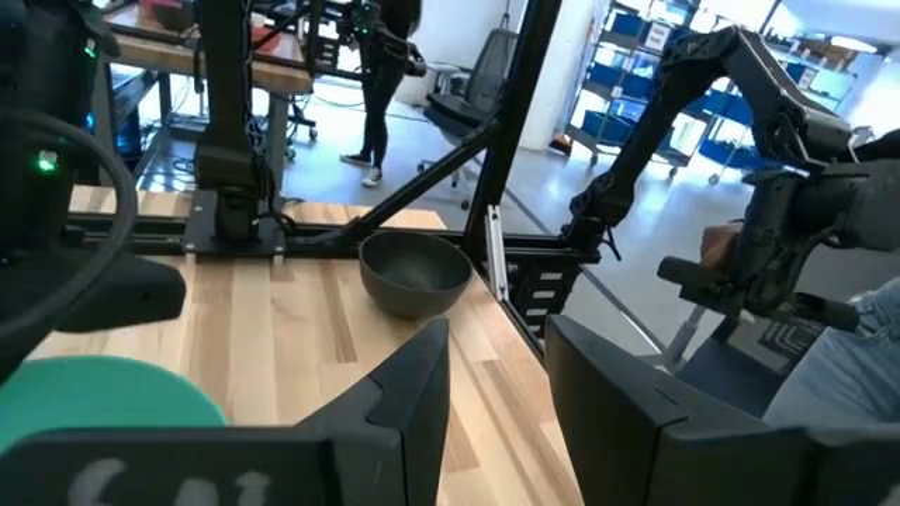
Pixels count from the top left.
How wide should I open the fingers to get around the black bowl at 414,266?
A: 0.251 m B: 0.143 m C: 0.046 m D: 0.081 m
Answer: B: 0.143 m
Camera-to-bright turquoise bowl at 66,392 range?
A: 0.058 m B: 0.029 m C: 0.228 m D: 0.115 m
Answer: C: 0.228 m
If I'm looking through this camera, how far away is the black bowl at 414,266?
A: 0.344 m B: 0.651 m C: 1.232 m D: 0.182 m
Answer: B: 0.651 m
